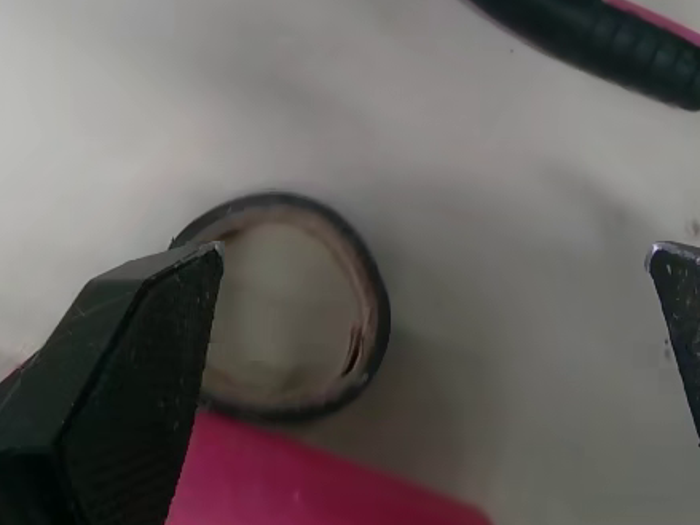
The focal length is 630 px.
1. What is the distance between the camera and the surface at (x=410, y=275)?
About 4.6 inches from the camera.
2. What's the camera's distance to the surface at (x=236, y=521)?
Estimated at 3.9 inches.
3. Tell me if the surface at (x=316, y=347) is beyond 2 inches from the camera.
yes
